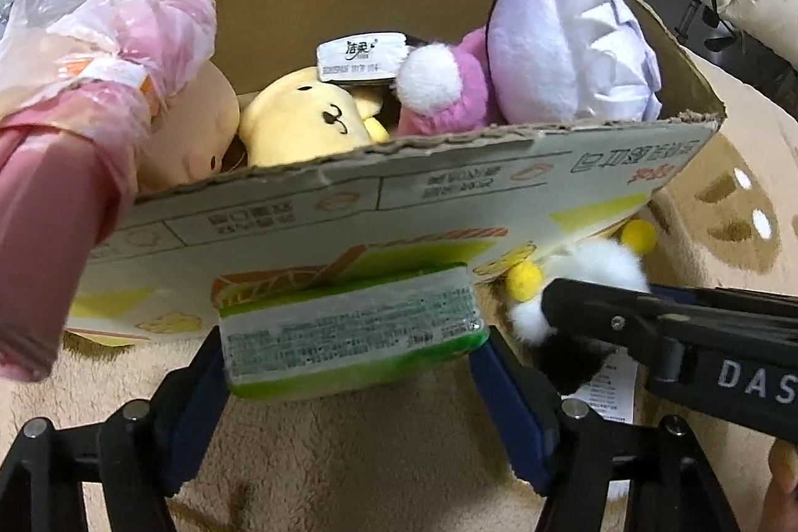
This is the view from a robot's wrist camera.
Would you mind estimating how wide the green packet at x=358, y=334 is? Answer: 2.9 centimetres.
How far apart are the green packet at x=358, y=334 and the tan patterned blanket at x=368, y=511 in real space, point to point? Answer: 8.0 centimetres.
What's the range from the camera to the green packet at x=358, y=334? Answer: 10.0 centimetres.
